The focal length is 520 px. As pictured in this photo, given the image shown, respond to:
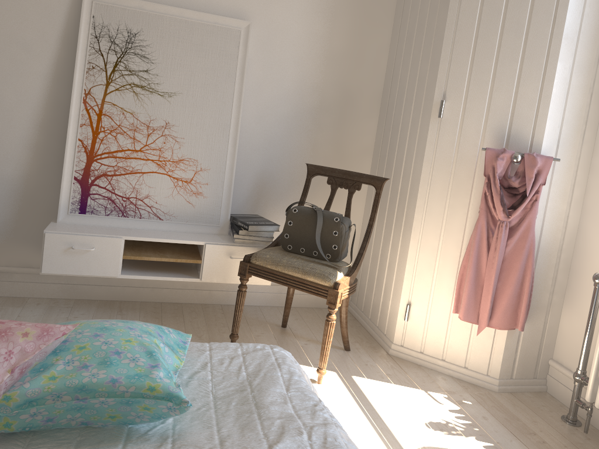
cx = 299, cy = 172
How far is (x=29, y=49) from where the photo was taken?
8.41ft

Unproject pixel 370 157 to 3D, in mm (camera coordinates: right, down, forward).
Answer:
(432, -91, 3135)

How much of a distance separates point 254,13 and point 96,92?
0.94 meters

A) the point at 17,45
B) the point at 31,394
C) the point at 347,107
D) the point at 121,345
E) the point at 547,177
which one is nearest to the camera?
the point at 31,394

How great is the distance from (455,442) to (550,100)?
1.47m

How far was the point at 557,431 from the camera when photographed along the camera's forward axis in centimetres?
212

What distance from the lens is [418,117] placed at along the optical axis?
2.65 m

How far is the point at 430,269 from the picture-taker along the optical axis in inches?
100

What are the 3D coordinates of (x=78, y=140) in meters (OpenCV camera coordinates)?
(-1.10, -0.16, 2.58)

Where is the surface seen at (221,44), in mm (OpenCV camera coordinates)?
(-419, -687, 2772)

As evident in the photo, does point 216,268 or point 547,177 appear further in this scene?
point 216,268

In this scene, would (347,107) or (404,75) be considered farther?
(347,107)

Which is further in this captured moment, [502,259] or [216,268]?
[216,268]

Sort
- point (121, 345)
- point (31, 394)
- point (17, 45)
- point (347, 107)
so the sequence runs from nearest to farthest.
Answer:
point (31, 394), point (121, 345), point (17, 45), point (347, 107)

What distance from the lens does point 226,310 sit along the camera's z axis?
2.92 metres

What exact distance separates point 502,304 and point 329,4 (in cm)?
183

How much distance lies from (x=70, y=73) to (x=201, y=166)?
2.66 ft

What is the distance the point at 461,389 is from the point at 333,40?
1.94 metres

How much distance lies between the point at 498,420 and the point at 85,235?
1.99 metres

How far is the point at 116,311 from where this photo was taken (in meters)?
2.68

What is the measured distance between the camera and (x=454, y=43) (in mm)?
2476

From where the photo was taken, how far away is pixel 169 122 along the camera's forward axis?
2705 mm

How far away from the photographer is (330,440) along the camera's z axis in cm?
95
